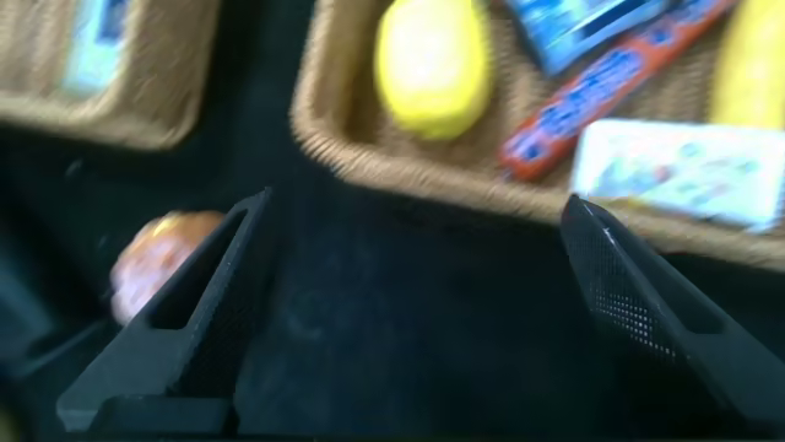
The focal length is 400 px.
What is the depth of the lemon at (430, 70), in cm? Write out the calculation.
Real size ≈ 6.2 cm
Edge pixels: (373, 70), (494, 70)
Size in pixels = 494 − 373 = 121 px
Distance from the camera = focal length × real size ÷ size in pixels = 400 × 6.2 ÷ 121 = 20.5 cm
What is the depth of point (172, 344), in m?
0.073
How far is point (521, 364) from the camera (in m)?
0.245
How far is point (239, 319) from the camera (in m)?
0.096
